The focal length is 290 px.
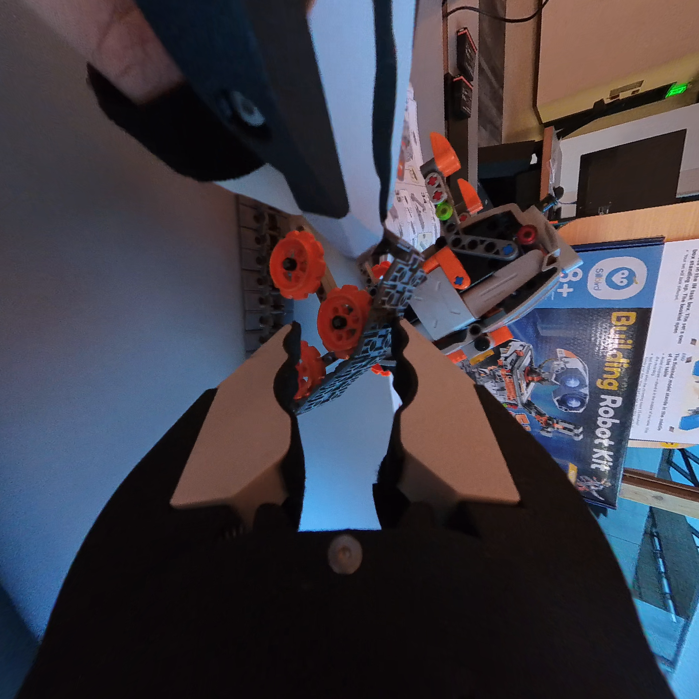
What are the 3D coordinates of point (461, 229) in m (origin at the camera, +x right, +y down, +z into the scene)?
(0.055, -0.058, 0.143)

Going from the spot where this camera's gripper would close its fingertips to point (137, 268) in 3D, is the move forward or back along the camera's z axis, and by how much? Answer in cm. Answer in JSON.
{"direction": "back", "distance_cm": 2.1}

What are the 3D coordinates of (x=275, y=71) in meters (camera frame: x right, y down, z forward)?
(-0.010, -0.037, 0.040)

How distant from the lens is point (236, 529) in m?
0.07

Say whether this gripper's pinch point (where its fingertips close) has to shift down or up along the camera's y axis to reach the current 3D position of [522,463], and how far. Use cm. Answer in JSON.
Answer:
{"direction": "down", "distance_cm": 4.0}

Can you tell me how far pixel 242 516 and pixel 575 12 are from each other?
785.9 centimetres

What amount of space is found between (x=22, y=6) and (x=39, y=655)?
18.3 centimetres

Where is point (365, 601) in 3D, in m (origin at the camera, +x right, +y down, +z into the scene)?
(0.002, 0.039, 0.045)

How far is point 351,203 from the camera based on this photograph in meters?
0.08

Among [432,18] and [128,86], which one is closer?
[128,86]

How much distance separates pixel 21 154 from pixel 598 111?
7.504 ft

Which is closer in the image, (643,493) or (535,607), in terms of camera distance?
(535,607)

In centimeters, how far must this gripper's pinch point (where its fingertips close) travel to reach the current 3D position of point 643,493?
343.0

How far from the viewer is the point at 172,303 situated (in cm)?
14.5

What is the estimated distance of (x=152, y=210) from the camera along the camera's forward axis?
5.32 inches

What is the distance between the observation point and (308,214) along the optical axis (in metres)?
0.08

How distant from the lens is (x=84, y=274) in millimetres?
118

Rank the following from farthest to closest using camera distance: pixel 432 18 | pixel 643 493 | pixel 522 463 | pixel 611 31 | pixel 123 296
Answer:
pixel 611 31, pixel 643 493, pixel 432 18, pixel 123 296, pixel 522 463

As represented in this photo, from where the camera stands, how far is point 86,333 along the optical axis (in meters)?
0.12

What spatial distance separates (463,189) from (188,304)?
157 millimetres

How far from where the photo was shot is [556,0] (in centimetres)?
465.1

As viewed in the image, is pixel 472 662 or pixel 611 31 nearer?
pixel 472 662

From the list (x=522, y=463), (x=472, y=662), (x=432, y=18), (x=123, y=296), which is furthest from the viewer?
(x=432, y=18)

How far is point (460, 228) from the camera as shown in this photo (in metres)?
0.14

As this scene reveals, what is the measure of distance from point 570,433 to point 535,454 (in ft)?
1.26

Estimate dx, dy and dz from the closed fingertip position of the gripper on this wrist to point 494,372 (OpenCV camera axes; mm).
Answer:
(198, 44, 246)

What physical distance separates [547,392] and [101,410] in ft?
1.41
